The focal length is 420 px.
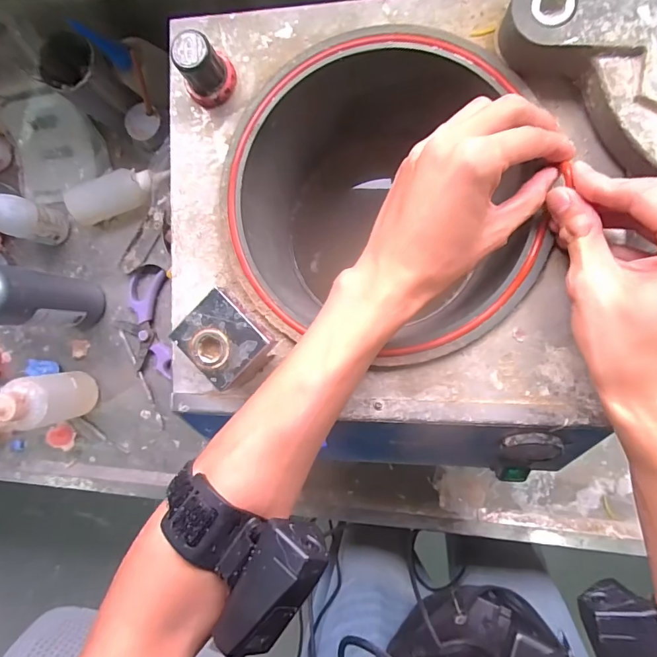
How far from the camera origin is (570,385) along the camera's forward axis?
0.903 feet

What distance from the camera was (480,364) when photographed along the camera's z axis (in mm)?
284

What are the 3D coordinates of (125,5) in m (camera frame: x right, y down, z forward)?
(-0.242, -0.384, 0.497)

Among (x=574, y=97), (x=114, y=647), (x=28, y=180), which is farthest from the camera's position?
(x=28, y=180)

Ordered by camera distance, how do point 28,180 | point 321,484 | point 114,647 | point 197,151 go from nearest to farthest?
point 114,647, point 197,151, point 321,484, point 28,180

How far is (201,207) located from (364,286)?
0.493 ft

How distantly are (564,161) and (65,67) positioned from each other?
52.7 cm

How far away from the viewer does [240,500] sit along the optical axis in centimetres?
22.5

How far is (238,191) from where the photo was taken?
30.0 cm

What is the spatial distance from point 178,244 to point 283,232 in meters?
0.115

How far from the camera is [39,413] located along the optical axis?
48.9 centimetres

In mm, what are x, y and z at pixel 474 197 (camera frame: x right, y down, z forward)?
(76, -68, 219)

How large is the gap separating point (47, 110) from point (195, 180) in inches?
17.15

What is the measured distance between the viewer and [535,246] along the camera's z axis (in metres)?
0.270

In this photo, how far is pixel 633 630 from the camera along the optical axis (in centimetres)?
21.7

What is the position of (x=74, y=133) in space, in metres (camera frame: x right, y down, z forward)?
(-0.360, -0.277, 0.591)

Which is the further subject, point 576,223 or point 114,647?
point 576,223

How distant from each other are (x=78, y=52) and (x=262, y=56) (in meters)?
0.307

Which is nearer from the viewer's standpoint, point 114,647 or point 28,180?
point 114,647

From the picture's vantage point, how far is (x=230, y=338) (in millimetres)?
254

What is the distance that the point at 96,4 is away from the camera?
497mm

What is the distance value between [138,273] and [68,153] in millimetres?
208

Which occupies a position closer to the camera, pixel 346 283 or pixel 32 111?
pixel 346 283
